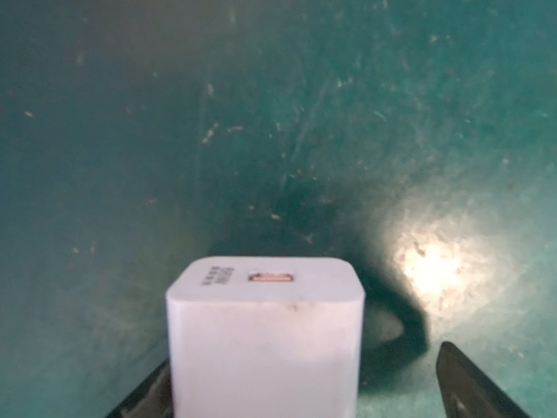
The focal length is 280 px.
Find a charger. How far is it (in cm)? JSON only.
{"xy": [246, 355], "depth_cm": 6.3}
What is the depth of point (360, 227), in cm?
9.2
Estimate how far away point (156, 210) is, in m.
0.088
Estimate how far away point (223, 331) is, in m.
0.062
